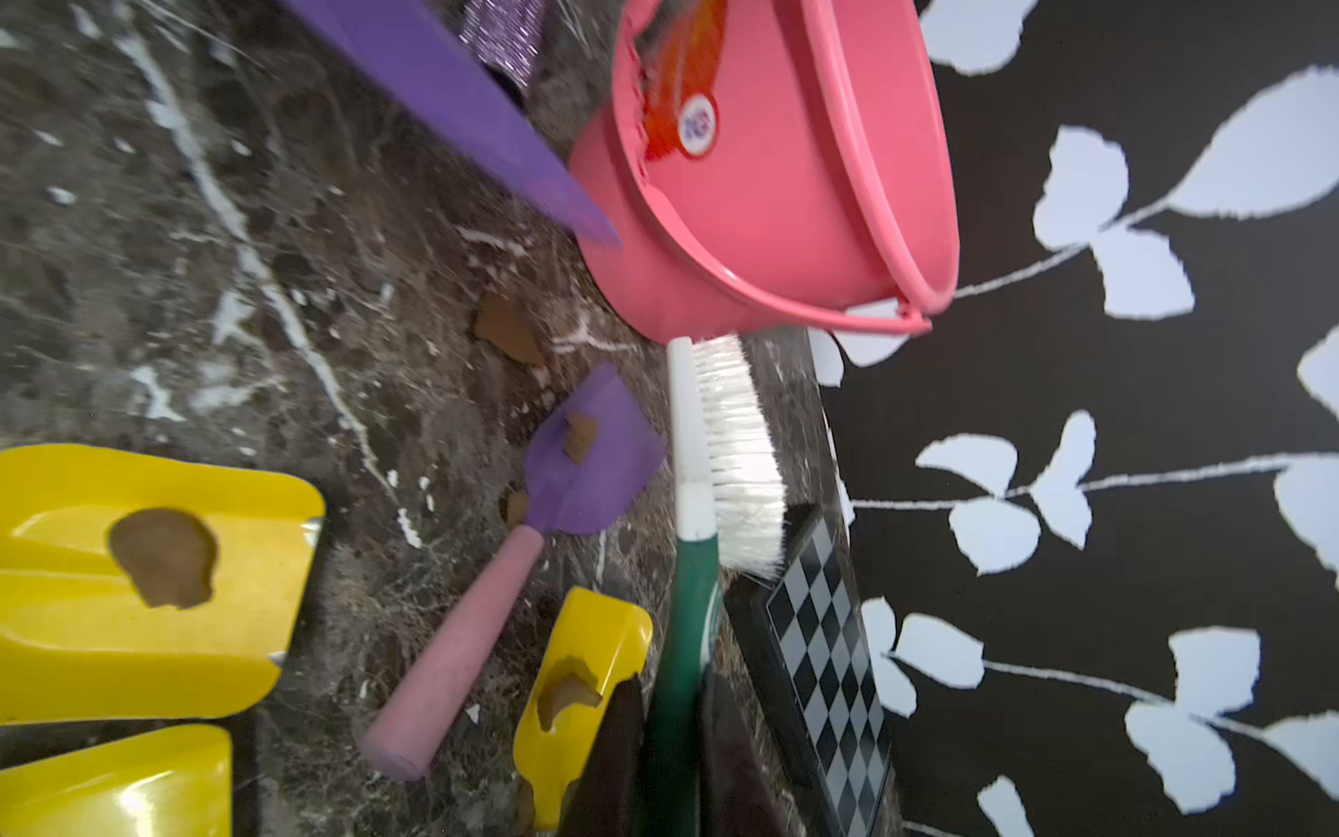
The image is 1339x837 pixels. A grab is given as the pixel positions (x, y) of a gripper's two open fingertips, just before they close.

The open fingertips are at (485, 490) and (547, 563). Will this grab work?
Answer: Yes

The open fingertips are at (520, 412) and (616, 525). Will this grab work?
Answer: Yes

